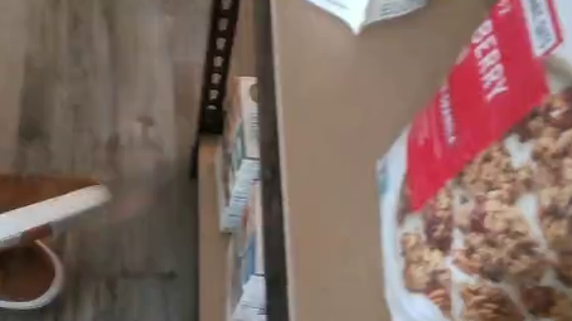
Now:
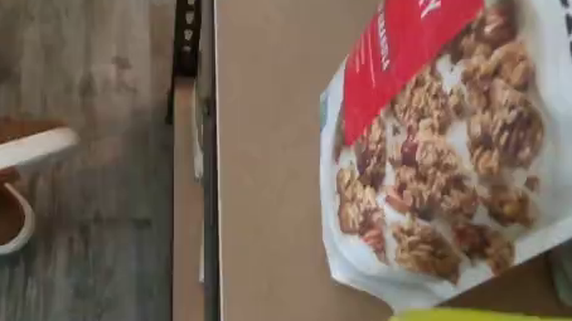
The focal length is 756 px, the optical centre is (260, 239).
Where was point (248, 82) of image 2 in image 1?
[310, 151]
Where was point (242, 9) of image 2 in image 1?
[301, 85]
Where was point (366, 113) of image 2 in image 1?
[432, 183]
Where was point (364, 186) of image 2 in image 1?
[432, 249]
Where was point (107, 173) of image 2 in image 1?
[133, 227]
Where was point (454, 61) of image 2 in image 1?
[522, 140]
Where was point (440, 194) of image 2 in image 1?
[509, 258]
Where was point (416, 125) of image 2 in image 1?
[485, 195]
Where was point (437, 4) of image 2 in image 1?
[503, 89]
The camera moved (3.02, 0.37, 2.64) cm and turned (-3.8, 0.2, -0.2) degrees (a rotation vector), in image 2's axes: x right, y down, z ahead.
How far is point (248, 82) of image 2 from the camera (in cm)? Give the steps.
In image 1: (310, 151)
Lens distortion: small
Without the rotation = (310, 151) rotated by (3.8, -0.2, 0.2) degrees = (308, 100)
Disparity in x = 308 - 248 = 60 px
Pixels from centre = 308 - 260 = 48 px
Depth = (focal length * move right - pixels from centre * move ahead) / disparity = (756 * 3.02 - 48 * 2.64) / 60 = (2283.12 - 126.72) / 60 = 2156.4 / 60 = 35.9 cm
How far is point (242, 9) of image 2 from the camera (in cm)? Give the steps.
In image 1: (301, 85)
Lens distortion: small
Without the rotation = (301, 85) rotated by (3.8, -0.2, 0.2) degrees = (300, 32)
Disparity in x = 300 - 242 = 58 px
Pixels from centre = 300 - 260 = 40 px
Depth = (focal length * move right - pixels from centre * move ahead) / disparity = (756 * 3.02 - 40 * 2.64) / 58 = (2283.12 - 105.6) / 58 = 2177.52 / 58 = 37.5 cm
